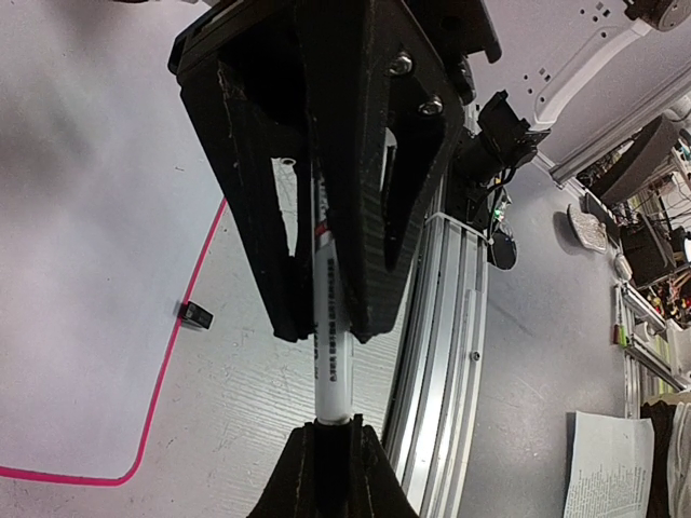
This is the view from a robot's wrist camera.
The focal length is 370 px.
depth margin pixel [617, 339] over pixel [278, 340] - 24 cm
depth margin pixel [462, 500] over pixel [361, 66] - 25 cm
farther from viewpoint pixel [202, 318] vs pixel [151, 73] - Pixel [202, 318]
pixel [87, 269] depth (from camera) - 18 cm
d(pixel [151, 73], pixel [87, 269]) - 14 cm
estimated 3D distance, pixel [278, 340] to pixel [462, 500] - 26 cm
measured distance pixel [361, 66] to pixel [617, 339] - 77 cm
